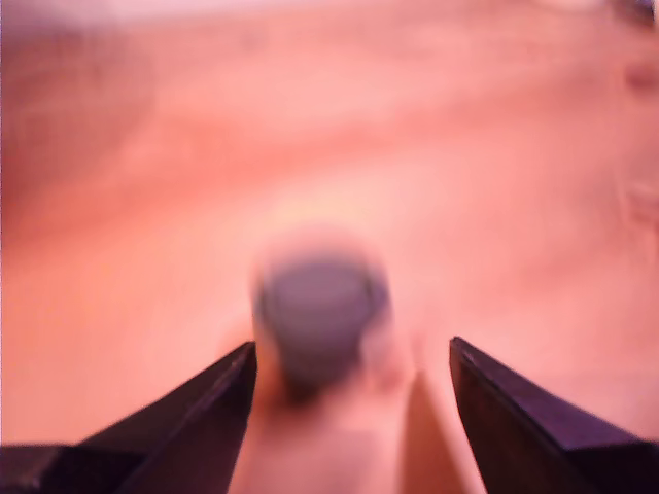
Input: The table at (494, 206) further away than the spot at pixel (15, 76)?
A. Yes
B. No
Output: B.
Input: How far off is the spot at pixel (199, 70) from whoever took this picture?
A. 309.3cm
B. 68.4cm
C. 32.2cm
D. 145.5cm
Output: C.
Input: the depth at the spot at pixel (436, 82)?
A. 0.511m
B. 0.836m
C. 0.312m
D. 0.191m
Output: C.
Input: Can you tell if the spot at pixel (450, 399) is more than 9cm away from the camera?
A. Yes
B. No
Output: A.
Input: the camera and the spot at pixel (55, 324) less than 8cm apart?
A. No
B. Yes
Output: A.
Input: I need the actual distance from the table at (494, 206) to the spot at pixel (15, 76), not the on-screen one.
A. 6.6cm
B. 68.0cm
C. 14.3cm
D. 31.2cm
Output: D.
